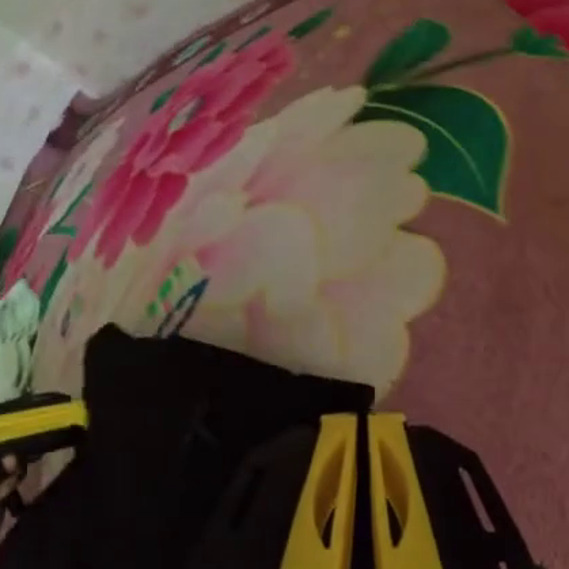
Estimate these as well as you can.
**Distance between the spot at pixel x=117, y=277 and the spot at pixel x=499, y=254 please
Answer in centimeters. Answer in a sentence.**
The direct distance between the spot at pixel x=117, y=277 and the spot at pixel x=499, y=254 works out to 57.8 cm.

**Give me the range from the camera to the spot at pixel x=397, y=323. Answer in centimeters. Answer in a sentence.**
The spot at pixel x=397, y=323 is at a depth of 27.1 cm.

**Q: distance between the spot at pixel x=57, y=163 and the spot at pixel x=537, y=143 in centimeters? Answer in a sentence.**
The segment joining the spot at pixel x=57, y=163 and the spot at pixel x=537, y=143 has a length of 235.7 cm.

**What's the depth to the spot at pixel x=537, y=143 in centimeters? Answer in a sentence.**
The spot at pixel x=537, y=143 is at a depth of 29.1 cm.

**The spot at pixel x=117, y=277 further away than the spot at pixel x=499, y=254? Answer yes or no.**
Yes.

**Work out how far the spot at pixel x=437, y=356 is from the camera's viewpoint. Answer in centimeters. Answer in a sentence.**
Relative to the camera, the spot at pixel x=437, y=356 sits at a depth of 23.8 cm.

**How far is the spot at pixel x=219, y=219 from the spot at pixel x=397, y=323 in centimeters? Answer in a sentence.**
The segment joining the spot at pixel x=219, y=219 and the spot at pixel x=397, y=323 has a length of 31.3 cm.

